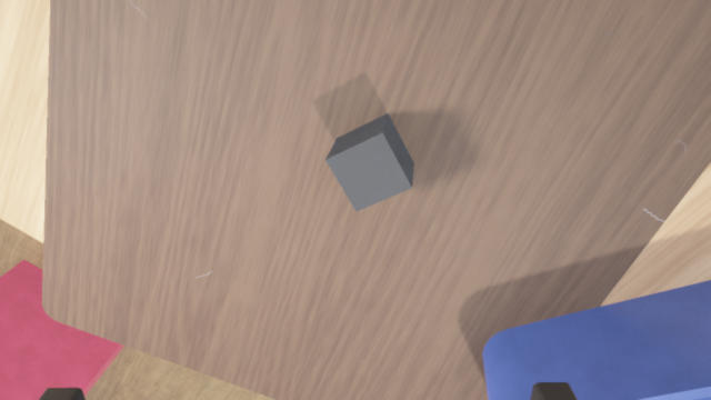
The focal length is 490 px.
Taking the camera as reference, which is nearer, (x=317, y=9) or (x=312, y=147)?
(x=317, y=9)

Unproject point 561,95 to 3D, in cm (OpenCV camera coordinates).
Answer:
(10.0, -5.1, 23.6)

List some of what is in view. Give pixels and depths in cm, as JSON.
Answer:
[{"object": "block", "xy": [371, 163], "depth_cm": 23.3}]

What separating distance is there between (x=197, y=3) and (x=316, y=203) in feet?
0.40

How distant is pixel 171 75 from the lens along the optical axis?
26.0 cm

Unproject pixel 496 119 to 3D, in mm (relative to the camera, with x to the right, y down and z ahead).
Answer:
(71, -41, 246)

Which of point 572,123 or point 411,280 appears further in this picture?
point 411,280

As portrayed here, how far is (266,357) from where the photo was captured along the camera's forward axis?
34.4 cm

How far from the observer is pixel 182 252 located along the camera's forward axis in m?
0.31

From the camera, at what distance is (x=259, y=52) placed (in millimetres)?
248

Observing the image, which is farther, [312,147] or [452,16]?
[312,147]

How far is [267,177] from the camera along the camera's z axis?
0.28 m

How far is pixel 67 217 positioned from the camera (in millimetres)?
313

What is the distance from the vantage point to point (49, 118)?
282 millimetres

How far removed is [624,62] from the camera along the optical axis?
0.23 m

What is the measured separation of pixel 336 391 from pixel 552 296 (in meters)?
0.17

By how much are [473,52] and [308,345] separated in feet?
0.71

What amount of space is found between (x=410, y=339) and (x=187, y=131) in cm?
18.9
